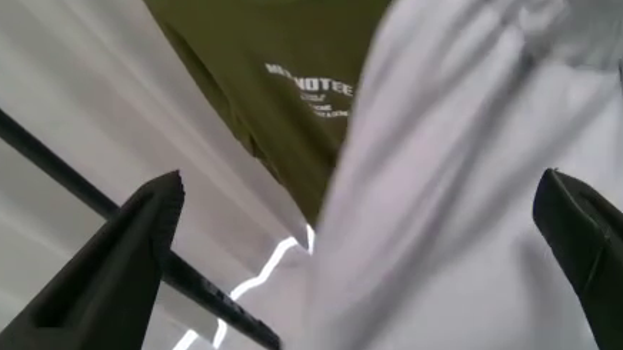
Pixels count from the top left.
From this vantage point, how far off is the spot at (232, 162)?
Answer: Roughly 1.305 m
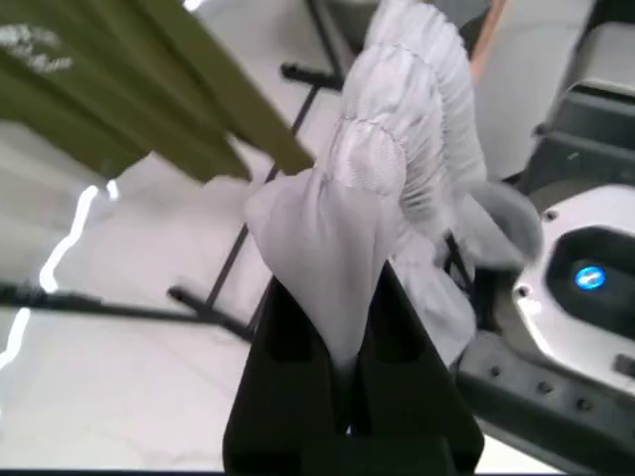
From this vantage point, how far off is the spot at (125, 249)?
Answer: Roughly 1.273 m
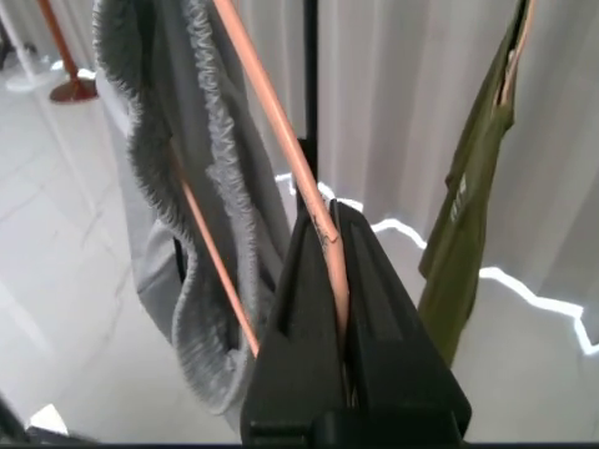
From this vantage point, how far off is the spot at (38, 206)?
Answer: Roughly 1.751 m
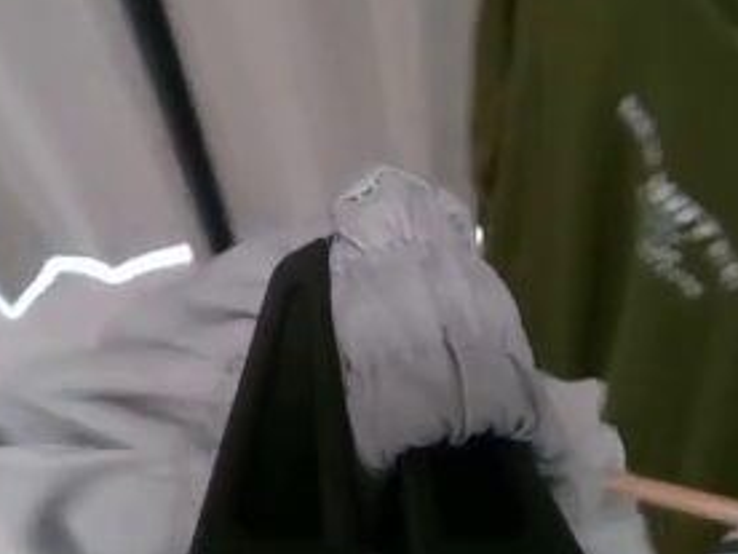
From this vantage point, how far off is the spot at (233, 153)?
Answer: Roughly 1.384 m
